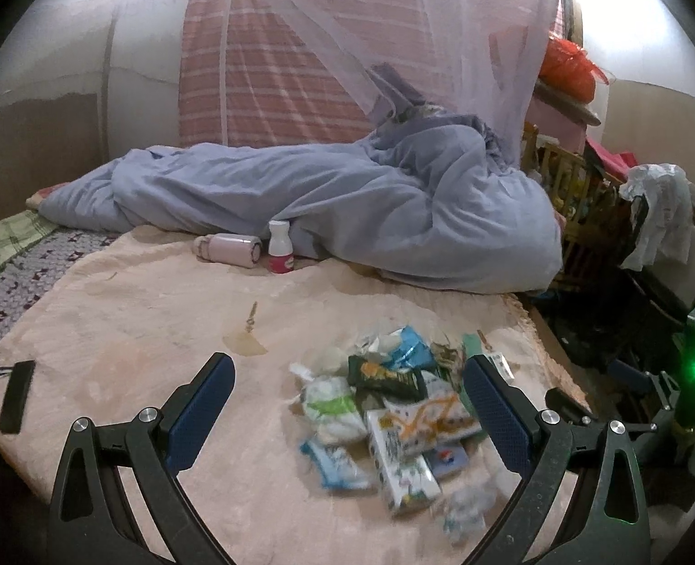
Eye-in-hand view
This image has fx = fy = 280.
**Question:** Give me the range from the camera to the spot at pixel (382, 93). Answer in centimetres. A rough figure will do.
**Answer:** I'd say 47cm.

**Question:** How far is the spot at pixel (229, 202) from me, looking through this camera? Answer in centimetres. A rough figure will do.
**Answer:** The depth is 54cm.

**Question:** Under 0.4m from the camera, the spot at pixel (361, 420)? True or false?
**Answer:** true

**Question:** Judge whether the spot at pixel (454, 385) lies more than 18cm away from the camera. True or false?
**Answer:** true

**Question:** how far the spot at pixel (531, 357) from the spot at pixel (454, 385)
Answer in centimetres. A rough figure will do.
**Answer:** Looks like 17cm.

